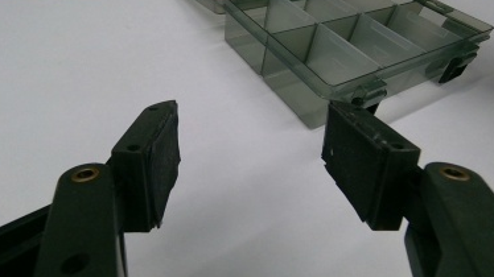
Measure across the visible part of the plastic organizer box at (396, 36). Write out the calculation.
Physical span ≈ 21.9 cm
Endpoints: (237, 53), (491, 26)
Span in pixels = √((491 − 237)² + (53 − 26)²) = 255 px
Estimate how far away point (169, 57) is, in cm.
24.4
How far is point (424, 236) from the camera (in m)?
0.07
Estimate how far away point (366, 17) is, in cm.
23.8
